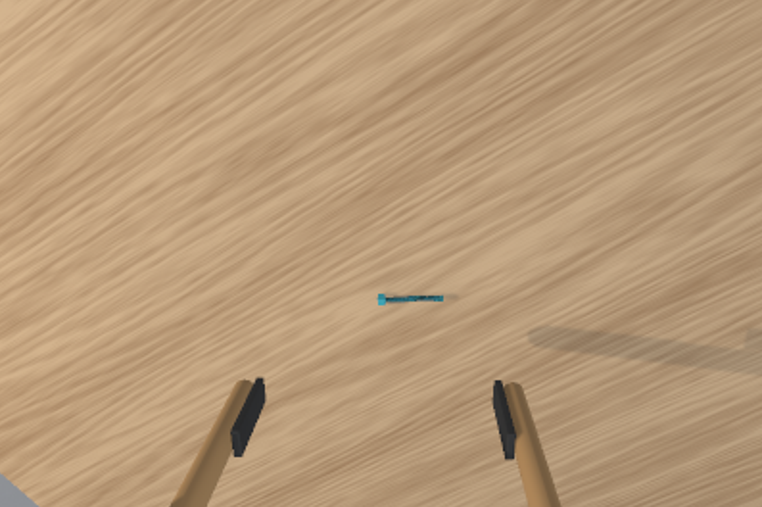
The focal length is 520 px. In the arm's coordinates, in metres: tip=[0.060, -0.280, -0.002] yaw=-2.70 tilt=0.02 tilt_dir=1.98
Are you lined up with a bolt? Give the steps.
Bolt: at (407, 298)
Going straight down, the gripper lands at: (387, 305)
Gap right in the image ≈ 0.009 m
Gap up in the image ≈ 0.005 m
Image right, in the arm's axes = (cos(yaw), sin(yaw)) = (cos(-2.70), sin(-2.70)) = (-0.904, -0.427)
Image up, in the arm's axes = (-sin(yaw), cos(yaw)) = (0.427, -0.904)
Move = gap right × image right + gap up × image up = 0.009 × (-0.904, -0.427) + 0.005 × (0.427, -0.904) = (-0.006, -0.008) m
New position = tip + move = (0.060, -0.280) + (-0.006, -0.008) = (0.054, -0.288) m
Length of the move = √((-0.006)² + (-0.008)²) = 0.010 m
Lined up (within 0.02 m)? 0.010 < 0.02, so yes
